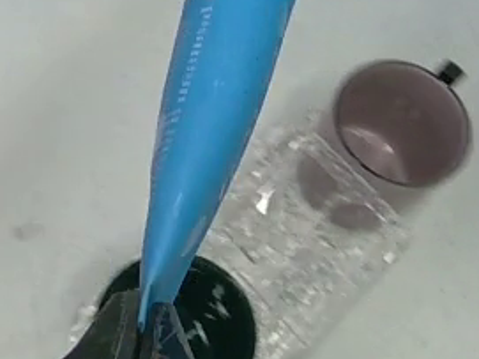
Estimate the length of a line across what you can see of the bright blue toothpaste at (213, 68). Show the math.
Real size ≈ 2.2 cm
Edge pixels: (172, 58), (268, 83)
Size in the image = √((268 - 172)² + (83 - 58)²) = 99 px
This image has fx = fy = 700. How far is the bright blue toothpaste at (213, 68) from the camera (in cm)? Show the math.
Depth = focal length × real size / size in the image = 700 × 2.2 / 99 = 15.6 cm
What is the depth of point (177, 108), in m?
0.146
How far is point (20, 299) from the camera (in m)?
0.451
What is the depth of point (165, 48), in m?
0.532
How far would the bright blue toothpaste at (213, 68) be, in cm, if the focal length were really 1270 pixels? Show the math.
Depth = focal length × real size / size in the image = 1270 × 2.2 / 99 = 28.2 cm
